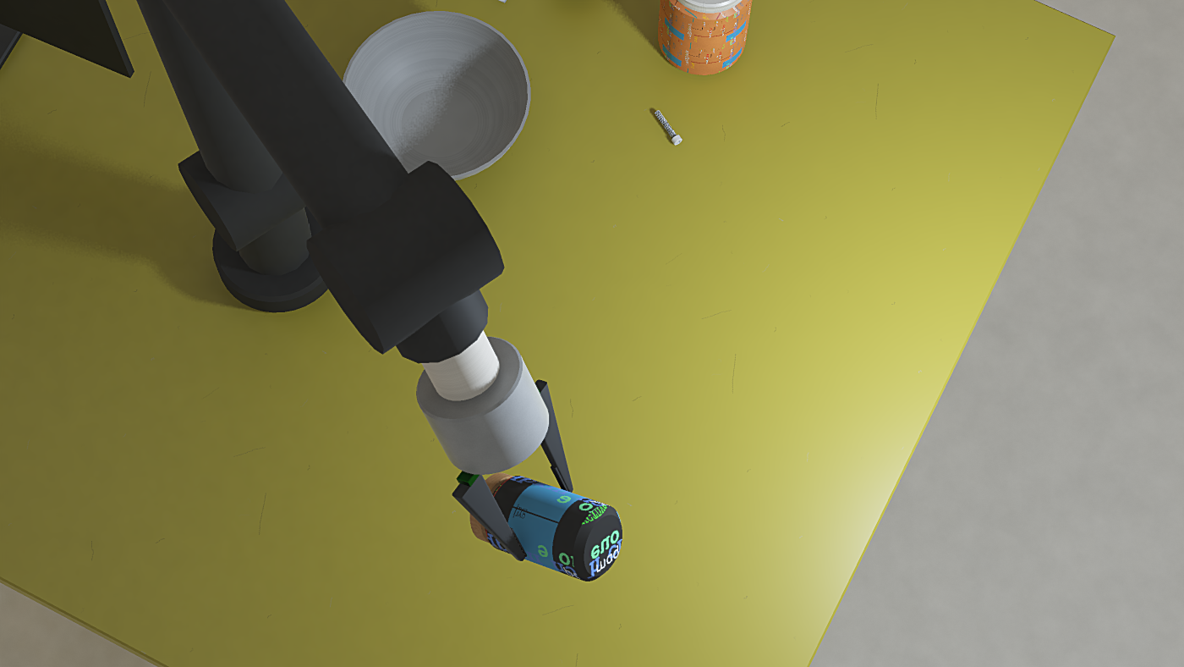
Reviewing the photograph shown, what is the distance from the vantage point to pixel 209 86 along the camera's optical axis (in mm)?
1691

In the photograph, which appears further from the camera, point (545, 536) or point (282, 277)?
point (282, 277)

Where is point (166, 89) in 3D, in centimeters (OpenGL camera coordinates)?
(-42.7, 24.5, -212.6)

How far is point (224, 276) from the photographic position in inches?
79.45

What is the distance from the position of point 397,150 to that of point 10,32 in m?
0.414

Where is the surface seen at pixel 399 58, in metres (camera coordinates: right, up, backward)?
(-0.191, 0.273, -2.111)

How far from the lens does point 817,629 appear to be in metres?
1.934

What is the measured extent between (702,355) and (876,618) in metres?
0.849

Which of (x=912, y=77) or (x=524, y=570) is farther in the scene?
(x=912, y=77)

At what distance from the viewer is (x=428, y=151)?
6.888 ft

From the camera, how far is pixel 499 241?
2070 mm

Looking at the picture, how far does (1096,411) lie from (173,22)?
163.8cm

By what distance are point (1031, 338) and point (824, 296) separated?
92.7cm

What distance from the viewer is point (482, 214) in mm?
2080

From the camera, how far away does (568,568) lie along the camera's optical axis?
161.6 centimetres

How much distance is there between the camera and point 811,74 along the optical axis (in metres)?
2.139
